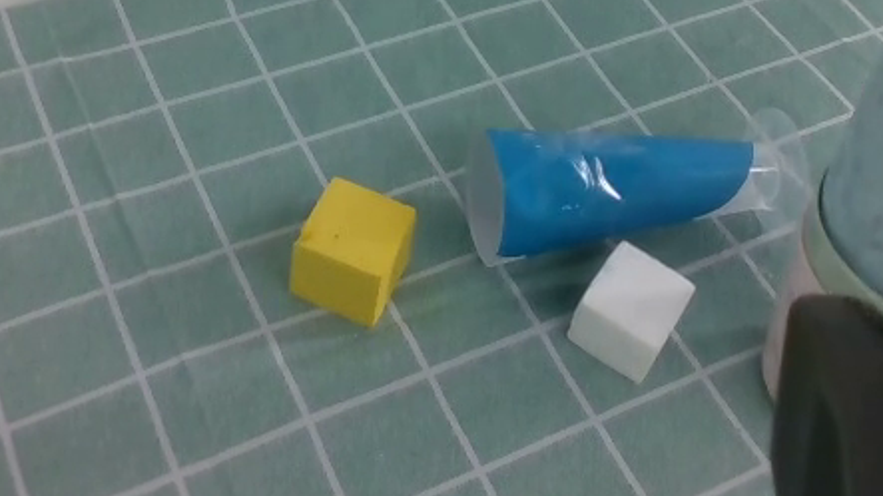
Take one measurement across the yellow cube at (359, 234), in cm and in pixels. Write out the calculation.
Real size ≈ 4.8 cm
Endpoints: (327, 308), (378, 193)
Size in pixels = √((378 − 327)² + (308 − 193)²) = 126 px
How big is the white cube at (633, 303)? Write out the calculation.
Real size ≈ 4.2 cm
Endpoints: (600, 359), (658, 263)
Size in pixels = √((658 − 600)² + (359 − 263)²) = 112 px
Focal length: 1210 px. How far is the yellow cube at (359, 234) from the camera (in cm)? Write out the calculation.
Distance = focal length × real size / size in pixels = 1210 × 4.8 / 126 = 46.1 cm
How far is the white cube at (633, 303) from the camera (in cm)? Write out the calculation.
Distance = focal length × real size / size in pixels = 1210 × 4.2 / 112 = 45.4 cm
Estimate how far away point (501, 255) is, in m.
0.477
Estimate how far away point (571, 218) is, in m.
0.462
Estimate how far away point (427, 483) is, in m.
0.422
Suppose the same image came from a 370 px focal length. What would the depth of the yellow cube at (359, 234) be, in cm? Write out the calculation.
Distance = focal length × real size / size in pixels = 370 × 4.8 / 126 = 14.1 cm
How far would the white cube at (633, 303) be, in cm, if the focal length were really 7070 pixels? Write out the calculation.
Distance = focal length × real size / size in pixels = 7070 × 4.2 / 112 = 265.1 cm
